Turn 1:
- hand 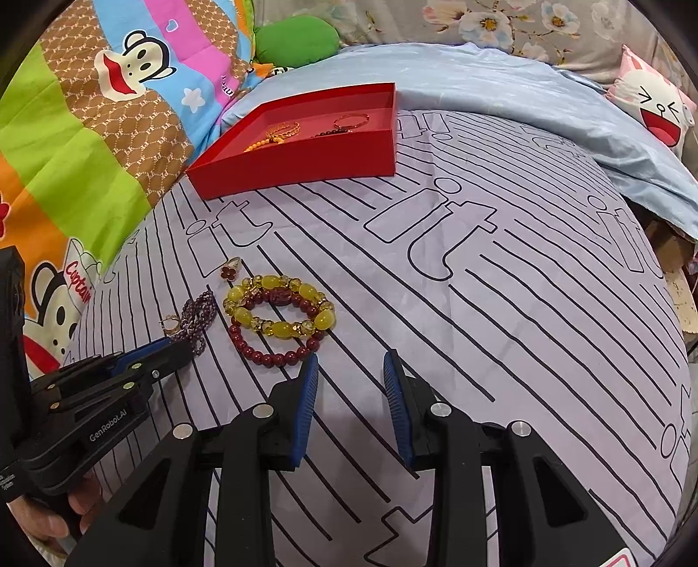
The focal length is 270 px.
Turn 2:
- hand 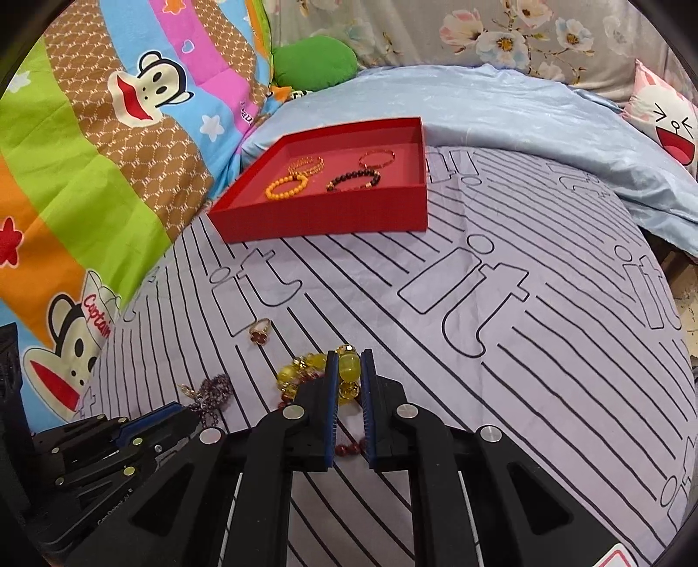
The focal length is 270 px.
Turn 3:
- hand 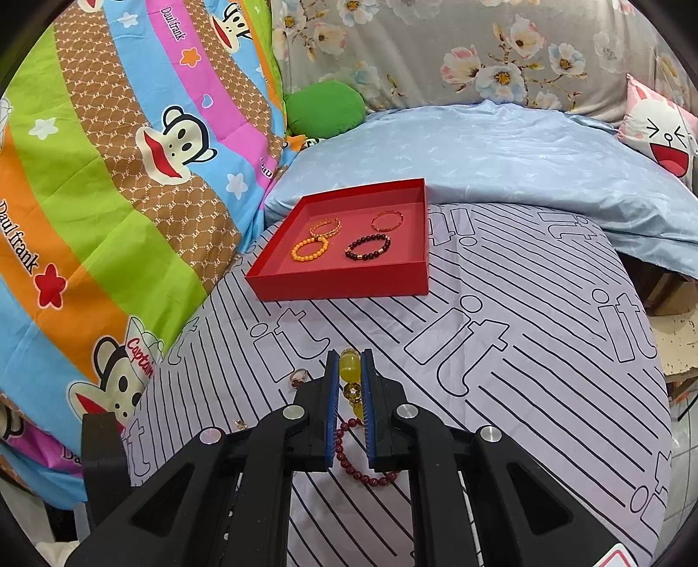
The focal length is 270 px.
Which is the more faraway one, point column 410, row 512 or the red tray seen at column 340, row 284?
red tray seen at column 340, row 284

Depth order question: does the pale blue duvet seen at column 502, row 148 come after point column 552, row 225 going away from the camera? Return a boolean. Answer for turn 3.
true

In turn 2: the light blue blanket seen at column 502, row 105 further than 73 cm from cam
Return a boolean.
false

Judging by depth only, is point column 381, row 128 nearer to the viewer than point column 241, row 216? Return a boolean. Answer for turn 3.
false

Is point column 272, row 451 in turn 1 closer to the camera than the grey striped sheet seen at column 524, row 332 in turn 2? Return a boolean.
true

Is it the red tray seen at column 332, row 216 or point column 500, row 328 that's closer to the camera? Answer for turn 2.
point column 500, row 328

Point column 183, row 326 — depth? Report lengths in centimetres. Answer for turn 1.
17.9

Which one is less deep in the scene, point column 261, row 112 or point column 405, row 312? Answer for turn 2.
point column 405, row 312

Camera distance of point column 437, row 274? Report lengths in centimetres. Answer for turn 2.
20.9

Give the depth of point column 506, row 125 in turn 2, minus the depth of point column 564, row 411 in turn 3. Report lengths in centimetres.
16.4

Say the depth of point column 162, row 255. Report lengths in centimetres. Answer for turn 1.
24.7

